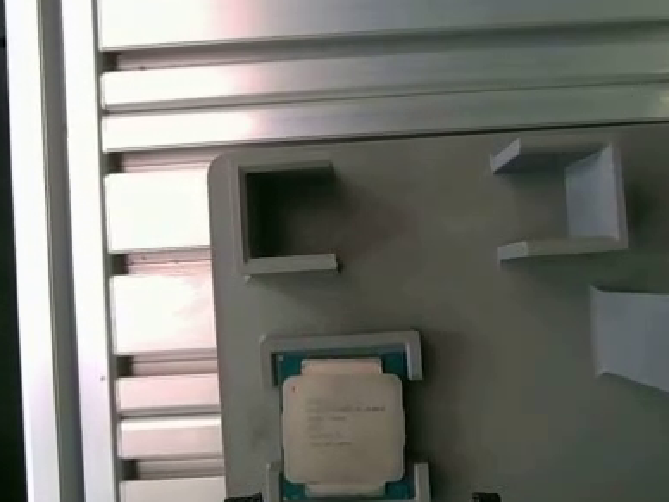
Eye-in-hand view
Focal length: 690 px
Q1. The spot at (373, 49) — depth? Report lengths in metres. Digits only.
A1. 0.269

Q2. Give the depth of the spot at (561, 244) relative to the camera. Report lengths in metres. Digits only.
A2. 0.219

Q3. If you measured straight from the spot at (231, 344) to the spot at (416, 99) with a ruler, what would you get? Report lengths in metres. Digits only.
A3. 0.118

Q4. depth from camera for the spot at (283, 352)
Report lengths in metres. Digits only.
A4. 0.246

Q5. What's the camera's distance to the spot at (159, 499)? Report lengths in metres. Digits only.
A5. 0.263

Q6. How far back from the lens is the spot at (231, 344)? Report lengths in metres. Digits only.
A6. 0.258

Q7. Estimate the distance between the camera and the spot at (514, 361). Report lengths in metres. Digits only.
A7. 0.257

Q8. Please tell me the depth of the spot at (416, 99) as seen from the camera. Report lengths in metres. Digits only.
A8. 0.267

